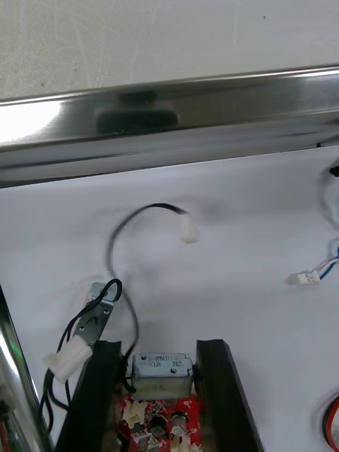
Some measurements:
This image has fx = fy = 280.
If a robot misplaced the white plug at (190, 231) onto the white connector at (313, 277)'s location, which direction in the image fixes it, left or right?

left

Measured horizontally, which is nearer the left border of the photo: the white connector at (313, 277) or the white plug at (190, 231)?

the white plug

